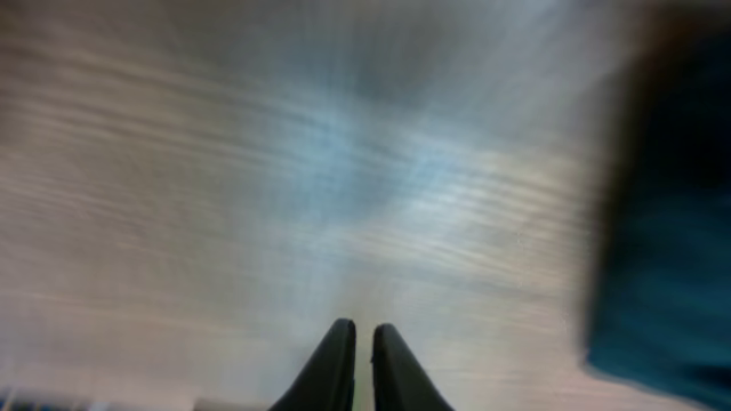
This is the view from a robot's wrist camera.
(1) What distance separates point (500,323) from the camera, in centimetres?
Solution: 19.2 centimetres
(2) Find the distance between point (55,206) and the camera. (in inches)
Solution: 6.1 inches
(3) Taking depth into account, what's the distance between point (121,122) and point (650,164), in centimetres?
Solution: 17.2 centimetres
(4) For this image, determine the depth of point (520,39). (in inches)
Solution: 3.7 inches
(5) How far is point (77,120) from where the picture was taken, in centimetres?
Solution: 12.3 centimetres
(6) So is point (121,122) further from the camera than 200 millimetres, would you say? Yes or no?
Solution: no
